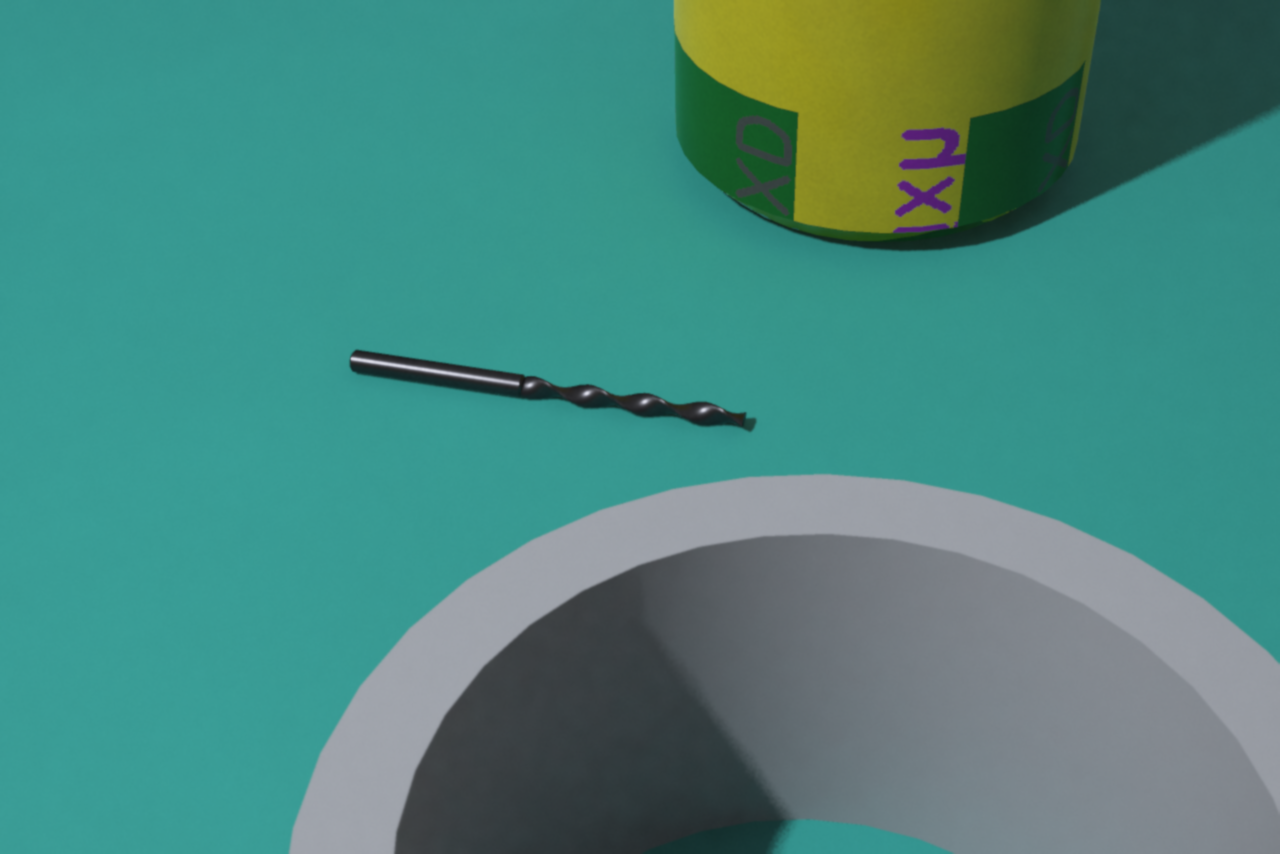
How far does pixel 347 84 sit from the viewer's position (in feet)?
1.120

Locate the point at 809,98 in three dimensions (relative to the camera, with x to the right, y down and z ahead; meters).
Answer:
(0.028, -0.054, 0.272)

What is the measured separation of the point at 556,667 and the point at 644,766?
26mm

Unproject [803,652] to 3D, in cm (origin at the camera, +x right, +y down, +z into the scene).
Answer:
(1.8, 2.5, 18.2)

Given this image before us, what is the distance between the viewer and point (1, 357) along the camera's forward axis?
0.275 m

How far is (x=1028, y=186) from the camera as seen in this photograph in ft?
0.948

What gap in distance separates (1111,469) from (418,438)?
10.4 cm

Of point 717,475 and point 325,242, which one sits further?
point 325,242

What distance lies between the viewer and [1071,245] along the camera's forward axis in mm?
291

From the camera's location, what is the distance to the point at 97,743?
213 mm

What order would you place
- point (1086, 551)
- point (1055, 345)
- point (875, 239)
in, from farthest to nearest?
point (875, 239) > point (1055, 345) > point (1086, 551)

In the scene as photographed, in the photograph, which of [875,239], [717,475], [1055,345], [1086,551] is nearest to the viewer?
[1086,551]

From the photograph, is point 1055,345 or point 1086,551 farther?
point 1055,345

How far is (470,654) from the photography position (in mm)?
159

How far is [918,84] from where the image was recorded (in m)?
0.267

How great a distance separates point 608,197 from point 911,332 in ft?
0.216

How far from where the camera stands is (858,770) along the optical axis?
194 mm

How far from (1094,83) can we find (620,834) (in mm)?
204

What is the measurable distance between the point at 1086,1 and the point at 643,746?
155 millimetres

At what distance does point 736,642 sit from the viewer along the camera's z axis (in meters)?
0.180

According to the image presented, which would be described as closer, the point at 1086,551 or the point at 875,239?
the point at 1086,551

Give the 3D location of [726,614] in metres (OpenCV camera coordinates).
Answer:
(0.009, 0.020, 0.177)

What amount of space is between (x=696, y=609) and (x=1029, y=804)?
0.044m
